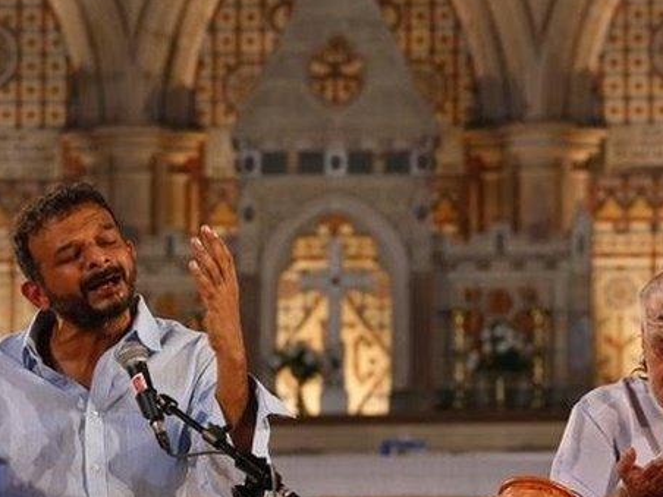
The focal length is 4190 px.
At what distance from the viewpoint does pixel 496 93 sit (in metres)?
25.0

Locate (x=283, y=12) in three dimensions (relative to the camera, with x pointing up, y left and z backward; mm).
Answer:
(1441, 291, -25577)

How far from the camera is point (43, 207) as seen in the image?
857 cm

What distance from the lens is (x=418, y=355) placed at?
77.3 feet

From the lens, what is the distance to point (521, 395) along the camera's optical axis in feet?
75.4

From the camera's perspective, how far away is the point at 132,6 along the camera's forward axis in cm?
2508

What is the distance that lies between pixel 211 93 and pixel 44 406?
17.0 m

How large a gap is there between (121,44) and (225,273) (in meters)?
17.1

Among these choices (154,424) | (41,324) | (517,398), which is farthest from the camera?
(517,398)

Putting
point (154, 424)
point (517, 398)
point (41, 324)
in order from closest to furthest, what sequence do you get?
point (154, 424) < point (41, 324) < point (517, 398)

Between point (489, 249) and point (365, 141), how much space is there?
93 centimetres

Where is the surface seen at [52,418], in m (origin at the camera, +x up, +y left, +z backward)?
(-0.35, 0.58, -8.64)

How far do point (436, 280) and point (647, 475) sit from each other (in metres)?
15.1

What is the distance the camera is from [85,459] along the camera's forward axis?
8.60 m

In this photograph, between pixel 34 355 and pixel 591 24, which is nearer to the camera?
pixel 34 355

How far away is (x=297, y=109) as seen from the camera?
23485 millimetres

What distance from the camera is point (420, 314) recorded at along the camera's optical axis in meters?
23.4

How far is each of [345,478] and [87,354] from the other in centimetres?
919

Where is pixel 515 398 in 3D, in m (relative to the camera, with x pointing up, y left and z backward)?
(-0.82, -1.01, -22.97)

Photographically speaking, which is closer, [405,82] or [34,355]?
[34,355]

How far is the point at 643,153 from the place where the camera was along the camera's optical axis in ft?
83.0

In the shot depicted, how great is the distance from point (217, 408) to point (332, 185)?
1483 centimetres

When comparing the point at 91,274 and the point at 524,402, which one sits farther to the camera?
the point at 524,402
